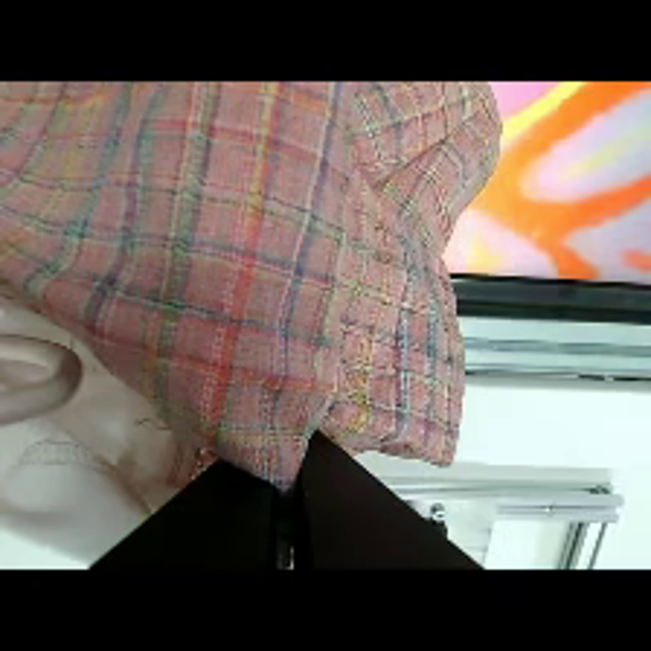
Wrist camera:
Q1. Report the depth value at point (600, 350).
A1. approx. 17.1in

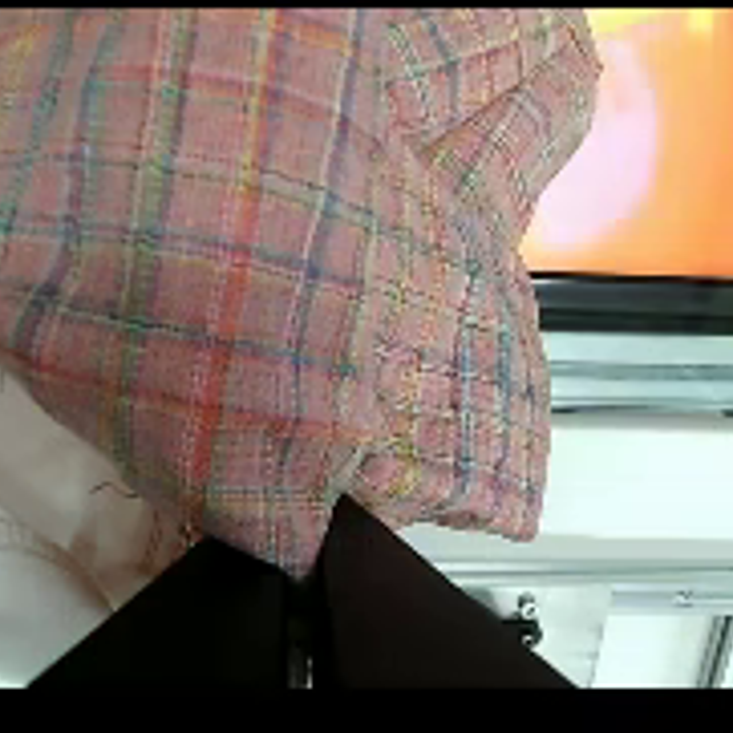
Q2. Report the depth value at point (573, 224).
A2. approx. 16.1in

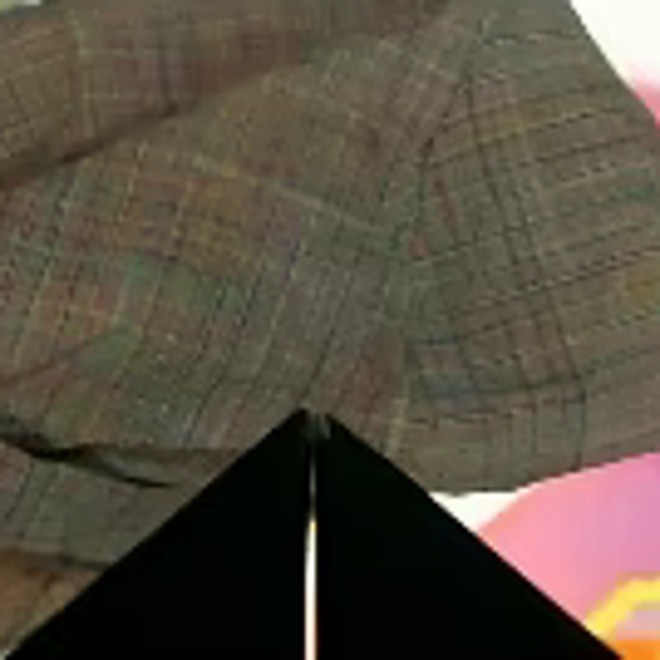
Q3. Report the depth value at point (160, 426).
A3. approx. 18.5in

